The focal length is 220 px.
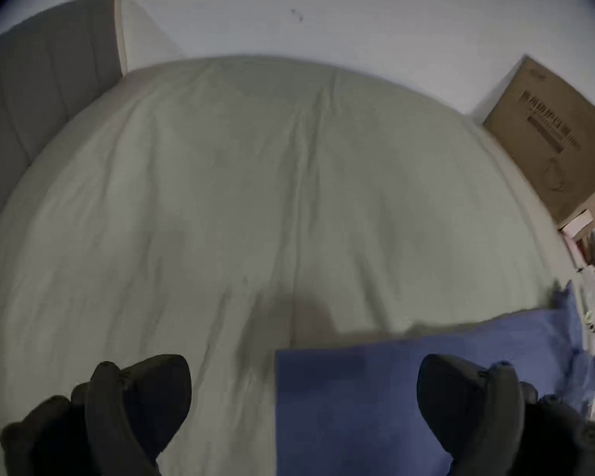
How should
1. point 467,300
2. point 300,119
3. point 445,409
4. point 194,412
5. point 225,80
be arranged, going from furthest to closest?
point 225,80, point 300,119, point 467,300, point 194,412, point 445,409

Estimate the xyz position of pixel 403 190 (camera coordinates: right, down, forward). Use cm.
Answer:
(12.7, -5.9, 24.1)

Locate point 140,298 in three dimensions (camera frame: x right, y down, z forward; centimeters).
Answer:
(-11.6, 4.1, 13.0)

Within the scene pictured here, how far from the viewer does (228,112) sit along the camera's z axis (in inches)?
11.36

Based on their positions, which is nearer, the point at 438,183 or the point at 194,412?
the point at 194,412

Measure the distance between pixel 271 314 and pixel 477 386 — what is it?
12.4 cm

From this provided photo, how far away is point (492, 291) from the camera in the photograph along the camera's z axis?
0.594 ft

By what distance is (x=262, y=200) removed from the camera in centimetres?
19.7

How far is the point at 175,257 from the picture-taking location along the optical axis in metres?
0.153

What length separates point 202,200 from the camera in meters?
0.187

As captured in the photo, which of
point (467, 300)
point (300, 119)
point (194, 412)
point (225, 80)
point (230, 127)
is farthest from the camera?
point (225, 80)

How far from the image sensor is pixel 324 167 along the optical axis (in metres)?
0.238

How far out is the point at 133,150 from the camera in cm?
22.1

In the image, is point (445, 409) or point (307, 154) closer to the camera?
point (445, 409)

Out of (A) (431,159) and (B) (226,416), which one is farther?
(A) (431,159)

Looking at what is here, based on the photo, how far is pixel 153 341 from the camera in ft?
0.381

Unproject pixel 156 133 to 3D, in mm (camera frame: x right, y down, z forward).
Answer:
(-195, -148, 244)

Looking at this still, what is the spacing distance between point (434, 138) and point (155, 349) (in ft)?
1.764

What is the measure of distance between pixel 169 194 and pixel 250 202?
0.267ft

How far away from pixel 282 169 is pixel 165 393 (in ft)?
0.704

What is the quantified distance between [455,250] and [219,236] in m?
0.239

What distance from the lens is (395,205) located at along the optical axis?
0.727 ft

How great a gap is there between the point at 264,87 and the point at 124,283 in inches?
16.20
